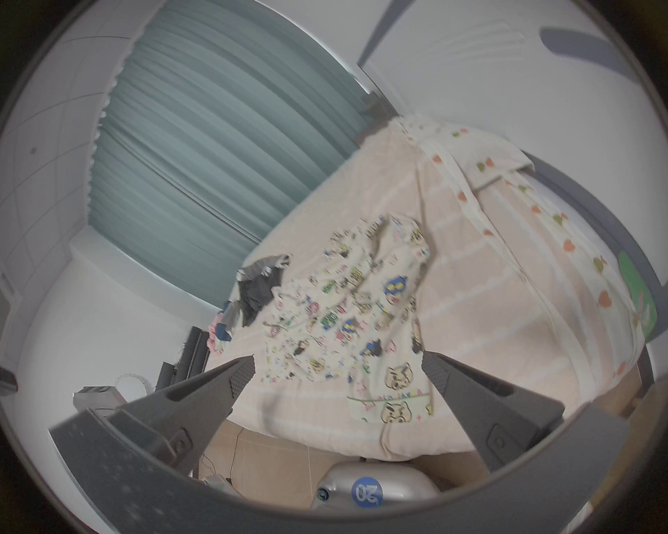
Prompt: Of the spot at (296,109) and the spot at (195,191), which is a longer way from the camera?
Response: The spot at (195,191) is deeper.

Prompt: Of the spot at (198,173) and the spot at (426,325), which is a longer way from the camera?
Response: The spot at (198,173) is deeper.

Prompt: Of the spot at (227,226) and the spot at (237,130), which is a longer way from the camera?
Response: The spot at (227,226) is deeper.

